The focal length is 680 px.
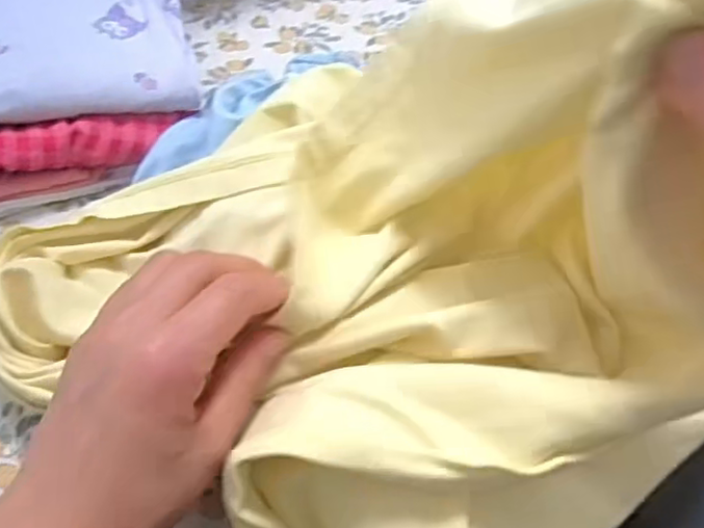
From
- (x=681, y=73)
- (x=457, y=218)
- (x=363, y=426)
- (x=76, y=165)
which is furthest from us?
(x=76, y=165)

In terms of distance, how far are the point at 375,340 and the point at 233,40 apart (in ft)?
1.035

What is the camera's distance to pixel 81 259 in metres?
0.344

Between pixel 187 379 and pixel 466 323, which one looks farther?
pixel 466 323

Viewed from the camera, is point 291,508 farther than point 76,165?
No

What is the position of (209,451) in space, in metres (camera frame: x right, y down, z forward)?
(-0.053, 0.070, 0.249)

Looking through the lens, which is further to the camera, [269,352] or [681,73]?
[269,352]

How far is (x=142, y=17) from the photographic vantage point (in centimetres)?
41.8

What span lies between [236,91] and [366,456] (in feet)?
0.869

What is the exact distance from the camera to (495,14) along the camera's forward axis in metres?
0.248

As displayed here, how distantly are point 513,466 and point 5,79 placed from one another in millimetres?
321

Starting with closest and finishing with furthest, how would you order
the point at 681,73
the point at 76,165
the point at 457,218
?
the point at 681,73 < the point at 457,218 < the point at 76,165

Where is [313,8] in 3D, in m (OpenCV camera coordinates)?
(-0.031, -0.201, 0.533)

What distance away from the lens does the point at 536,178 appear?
0.301 meters

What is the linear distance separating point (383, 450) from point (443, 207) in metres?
0.110

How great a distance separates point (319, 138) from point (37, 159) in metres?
0.170

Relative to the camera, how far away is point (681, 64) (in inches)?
8.35

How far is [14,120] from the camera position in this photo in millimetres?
355

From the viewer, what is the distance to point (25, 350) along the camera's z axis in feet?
0.950

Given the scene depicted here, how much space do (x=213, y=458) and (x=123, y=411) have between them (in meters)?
0.045

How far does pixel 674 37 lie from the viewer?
0.209 meters

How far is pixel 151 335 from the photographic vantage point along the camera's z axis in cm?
23.4

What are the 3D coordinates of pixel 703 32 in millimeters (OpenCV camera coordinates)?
(93, -63, 206)
